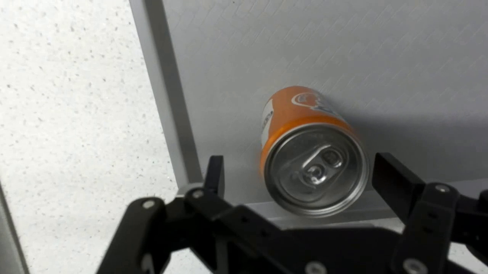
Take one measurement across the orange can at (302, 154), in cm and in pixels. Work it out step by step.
Physical size ~ 5.2 cm
Edge pixels: (262, 176), (352, 128)
Size in pixels = sqrt((352 - 262)**2 + (176 - 128)**2) = 102 px
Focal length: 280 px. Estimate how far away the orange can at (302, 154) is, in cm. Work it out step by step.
Distance = focal length * physical size / size in pixels = 280 * 5.2 / 102 = 14.3 cm
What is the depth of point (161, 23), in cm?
21.9
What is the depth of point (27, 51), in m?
0.238
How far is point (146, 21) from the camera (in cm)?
21.0
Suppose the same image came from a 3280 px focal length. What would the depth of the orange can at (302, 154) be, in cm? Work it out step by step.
Distance = focal length * physical size / size in pixels = 3280 * 5.2 / 102 = 167.2 cm
